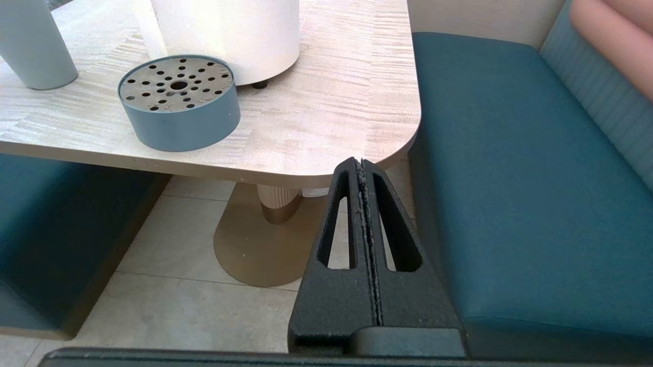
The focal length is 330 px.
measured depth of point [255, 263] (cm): 106.0
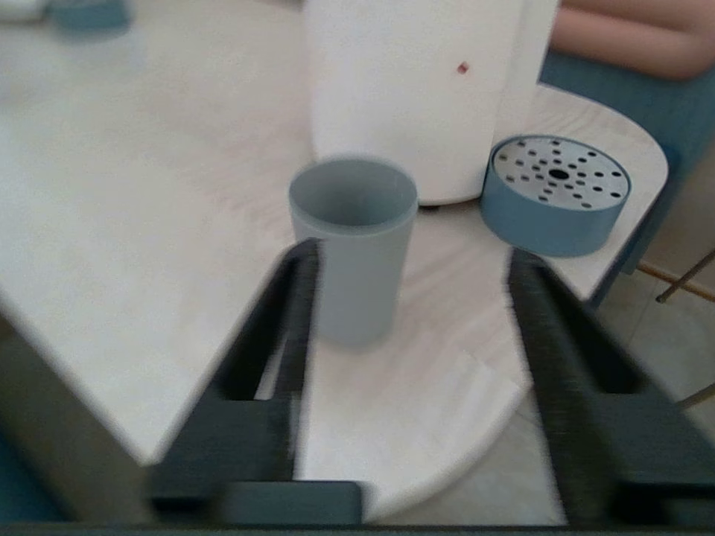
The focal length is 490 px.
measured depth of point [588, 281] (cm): 39.7
